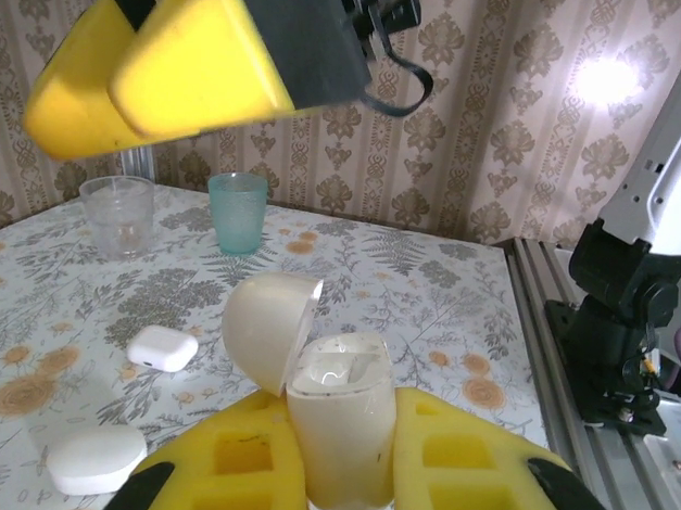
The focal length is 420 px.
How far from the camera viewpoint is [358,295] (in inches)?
20.79

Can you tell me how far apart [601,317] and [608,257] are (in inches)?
2.74

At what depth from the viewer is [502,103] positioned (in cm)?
65.1

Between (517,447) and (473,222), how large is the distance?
71.5 cm

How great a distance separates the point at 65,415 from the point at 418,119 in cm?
60.6

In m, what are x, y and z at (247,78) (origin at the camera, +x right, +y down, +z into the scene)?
(-0.022, -0.042, 0.101)

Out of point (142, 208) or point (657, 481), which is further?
point (142, 208)

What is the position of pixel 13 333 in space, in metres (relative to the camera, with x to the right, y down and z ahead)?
(-0.317, 0.076, 0.408)

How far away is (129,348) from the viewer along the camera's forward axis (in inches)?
15.05

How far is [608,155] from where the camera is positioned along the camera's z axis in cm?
64.9

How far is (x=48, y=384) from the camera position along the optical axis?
1.174 feet

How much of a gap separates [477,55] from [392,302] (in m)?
0.399

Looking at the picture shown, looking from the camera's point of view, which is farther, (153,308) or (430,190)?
(430,190)

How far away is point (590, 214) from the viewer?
0.693m

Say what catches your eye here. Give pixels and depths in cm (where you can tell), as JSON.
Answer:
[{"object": "egg-shaped white container", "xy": [338, 410], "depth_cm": 6.9}, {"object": "white disc", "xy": [96, 459], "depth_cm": 27.6}, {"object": "clear glass", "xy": [120, 214]}, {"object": "charging case", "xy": [164, 348], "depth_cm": 38.0}, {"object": "teal cup", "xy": [239, 212], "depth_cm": 54.6}, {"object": "floral table", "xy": [427, 310], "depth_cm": 51.3}]

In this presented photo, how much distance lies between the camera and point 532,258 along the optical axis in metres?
0.666

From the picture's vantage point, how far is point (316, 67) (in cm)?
11.4

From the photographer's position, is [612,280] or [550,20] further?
[550,20]
